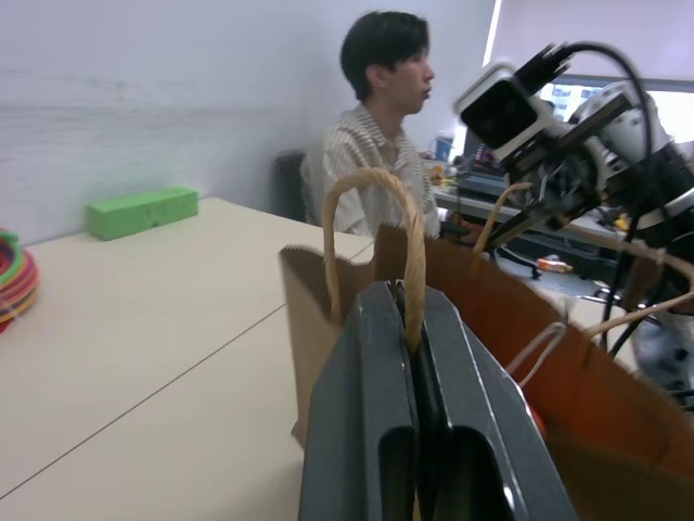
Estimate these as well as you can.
Q: How far does the camera sit from the spot at <363, 301> (cm)? Roughly is fine.
A: 8 cm
Q: 40 cm: is the spot at <615, 160> farther than that from the camera?
A: no
Q: From where this photo was taken, how far away is the spot at <18, 325> (cm)? Roughly is fine.
A: 43 cm
Q: Range to the spot at <423, 320> (cm)? Roughly is fine.
A: 7 cm
Q: Tell me the distance from the camera to the spot at <377, 118>. Answer in cm. Roughly is fine.
A: 109 cm
Q: Camera-to-spot at <659, 221> range (cm)? Roughly is fine.
A: 32 cm
Q: How far would I have to move to get from the spot at <471, 119> to the spot at <377, 118> in a straight line (cm)? Roughly is fine.
A: 85 cm
